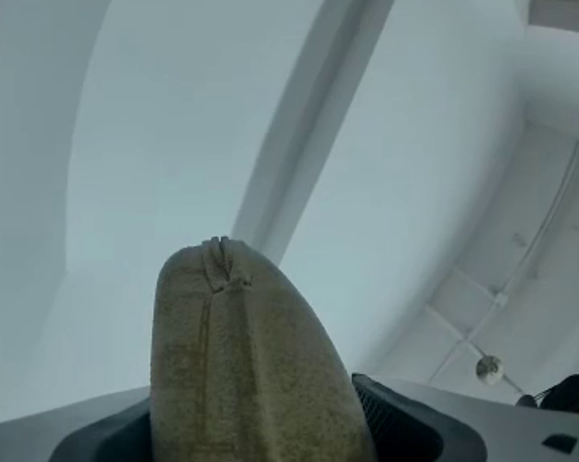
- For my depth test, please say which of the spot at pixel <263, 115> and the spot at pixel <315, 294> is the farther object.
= spot at pixel <315, 294>
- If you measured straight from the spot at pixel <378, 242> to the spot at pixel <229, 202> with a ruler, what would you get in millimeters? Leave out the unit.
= 718
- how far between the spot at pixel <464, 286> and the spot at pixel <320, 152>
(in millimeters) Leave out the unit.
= 1763
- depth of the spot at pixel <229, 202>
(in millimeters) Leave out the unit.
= 862
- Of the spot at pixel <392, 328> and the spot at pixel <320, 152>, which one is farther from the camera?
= spot at pixel <392, 328>
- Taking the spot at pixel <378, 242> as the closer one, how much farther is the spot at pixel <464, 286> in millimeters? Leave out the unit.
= 596
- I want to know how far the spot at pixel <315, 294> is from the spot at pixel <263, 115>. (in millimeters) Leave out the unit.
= 787
